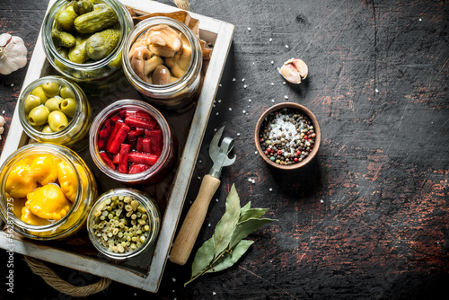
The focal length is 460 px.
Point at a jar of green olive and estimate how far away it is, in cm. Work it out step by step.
Location: (56, 112)
Endpoints: (25, 88), (88, 141)
Size in pixels = √((88 - 25)² + (141 - 88)²) = 82 px
Physical size ≈ 7.9 cm
Depth = focal length · physical size / size in pixels = 460 · 7.9 / 82 = 44.3 cm
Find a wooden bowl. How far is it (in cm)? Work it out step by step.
Location: (299, 110)
Endpoints: (286, 169), (292, 102)
Size in pixels = √((292 - 286)² + (169 - 102)²) = 67 px
Physical size ≈ 7.9 cm
Depth = focal length · physical size / size in pixels = 460 · 7.9 / 67 = 54.2 cm
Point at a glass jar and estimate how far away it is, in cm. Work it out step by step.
Location: (175, 88)
Endpoints: (147, 19), (182, 110)
Size in pixels = √((182 - 147)² + (110 - 19)²) = 97 px
Physical size ≈ 9.2 cm
Depth = focal length · physical size / size in pixels = 460 · 9.2 / 97 = 43.6 cm
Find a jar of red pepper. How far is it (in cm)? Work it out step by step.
Location: (132, 142)
Endpoints: (97, 115), (168, 170)
Size in pixels = √((168 - 97)² + (170 - 115)²) = 90 px
Physical size ≈ 8.8 cm
Depth = focal length · physical size / size in pixels = 460 · 8.8 / 90 = 45.0 cm
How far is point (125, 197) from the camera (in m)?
0.445
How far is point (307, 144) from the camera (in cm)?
54.7
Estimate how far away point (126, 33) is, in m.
0.427
